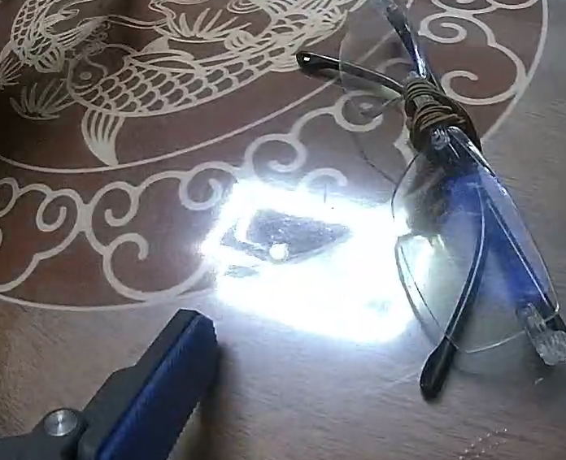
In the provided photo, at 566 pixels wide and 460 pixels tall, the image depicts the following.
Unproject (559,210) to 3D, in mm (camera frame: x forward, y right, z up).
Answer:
(121, 74, 4)

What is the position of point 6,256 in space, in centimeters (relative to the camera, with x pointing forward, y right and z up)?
(15.5, -9.7, -1.1)

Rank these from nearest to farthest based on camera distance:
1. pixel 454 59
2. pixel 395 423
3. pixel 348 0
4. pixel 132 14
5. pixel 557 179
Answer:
pixel 395 423, pixel 557 179, pixel 454 59, pixel 348 0, pixel 132 14

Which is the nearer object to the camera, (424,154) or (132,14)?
(424,154)

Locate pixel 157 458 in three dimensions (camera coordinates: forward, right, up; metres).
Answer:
(0.087, -0.026, -0.043)

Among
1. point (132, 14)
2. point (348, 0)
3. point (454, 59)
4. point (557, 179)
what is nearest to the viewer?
point (557, 179)

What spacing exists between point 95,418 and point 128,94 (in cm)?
13.4

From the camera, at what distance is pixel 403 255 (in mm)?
126

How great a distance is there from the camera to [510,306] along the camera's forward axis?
112 millimetres

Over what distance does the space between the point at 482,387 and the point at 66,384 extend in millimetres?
109

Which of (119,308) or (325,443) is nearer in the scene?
(325,443)

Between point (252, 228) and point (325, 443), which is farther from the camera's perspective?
point (252, 228)

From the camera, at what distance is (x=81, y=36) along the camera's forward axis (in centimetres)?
21.5

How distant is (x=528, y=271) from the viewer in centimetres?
11.2

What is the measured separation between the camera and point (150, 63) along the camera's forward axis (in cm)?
19.0

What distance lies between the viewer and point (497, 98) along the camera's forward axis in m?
0.146

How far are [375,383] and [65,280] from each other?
0.096 m

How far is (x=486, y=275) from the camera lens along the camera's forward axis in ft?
0.387

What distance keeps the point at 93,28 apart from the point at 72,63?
26 mm

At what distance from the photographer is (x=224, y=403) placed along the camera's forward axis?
116mm

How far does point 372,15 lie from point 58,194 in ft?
0.440

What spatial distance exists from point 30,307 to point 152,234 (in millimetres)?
48

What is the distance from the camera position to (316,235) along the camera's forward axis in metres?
0.135
